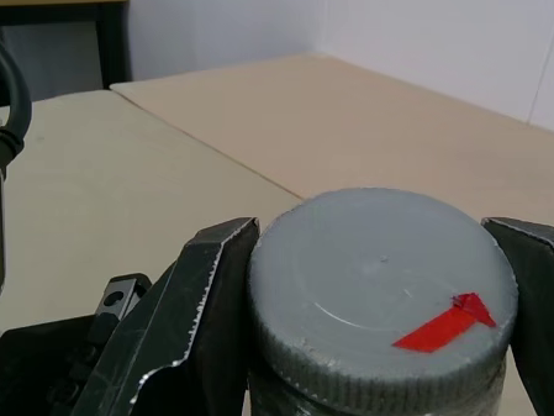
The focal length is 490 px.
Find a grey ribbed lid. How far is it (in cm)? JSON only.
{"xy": [353, 269], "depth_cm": 8.0}
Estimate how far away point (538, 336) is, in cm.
7.6
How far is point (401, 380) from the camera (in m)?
0.07
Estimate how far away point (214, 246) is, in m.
0.08
